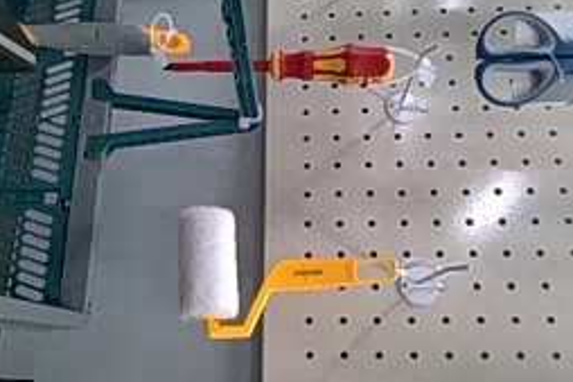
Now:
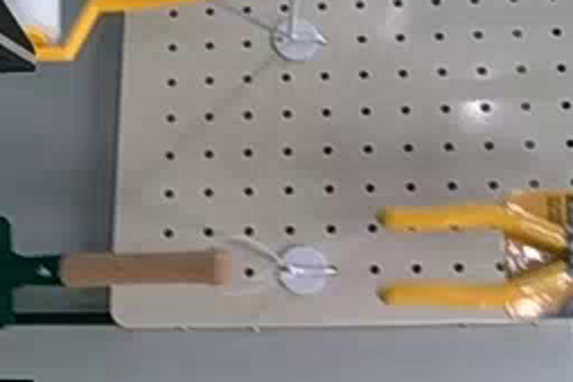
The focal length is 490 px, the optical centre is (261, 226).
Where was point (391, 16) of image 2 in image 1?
[501, 266]
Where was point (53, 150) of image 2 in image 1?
[194, 369]
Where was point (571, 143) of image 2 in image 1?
out of view
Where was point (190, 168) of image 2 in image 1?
out of view
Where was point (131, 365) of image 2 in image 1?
out of view
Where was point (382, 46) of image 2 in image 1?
[495, 293]
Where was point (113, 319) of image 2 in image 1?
out of view
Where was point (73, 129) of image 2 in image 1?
[213, 350]
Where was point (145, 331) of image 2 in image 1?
out of view
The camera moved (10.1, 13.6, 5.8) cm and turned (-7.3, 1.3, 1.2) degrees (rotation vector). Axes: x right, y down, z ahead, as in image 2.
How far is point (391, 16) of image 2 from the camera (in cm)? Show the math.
Match in image 1: (501, 266)
Lens distortion: small
Without the rotation = (501, 266) rotated by (7.3, -1.3, -1.2) degrees = (487, 199)
Disparity in y = 199 − 16 = 183 px
Pixels from centre = 199 − 226 = -27 px
Depth = (focal length × move down − pixels from centre × move ahead) ÷ disparity = (490 × 13.6 − (-27) × 5.8) ÷ 183 = (6664 − (-156.6)) ÷ 183 = 6820.6 ÷ 183 = 37.3 cm
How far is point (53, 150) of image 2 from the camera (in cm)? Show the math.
Match in image 1: (194, 369)
Lens distortion: small
Without the rotation = (194, 369) rotated by (7.3, -1.3, -1.2) degrees = (187, 305)
Disparity in y = 305 − 150 = 155 px
Pixels from centre = 305 − 226 = 79 px
Depth = (focal length × move down − pixels from centre × move ahead) ÷ disparity = (490 × 13.6 − 79 × 5.8) ÷ 155 = (6664 − 458.2) ÷ 155 = 6205.8 ÷ 155 = 40.0 cm
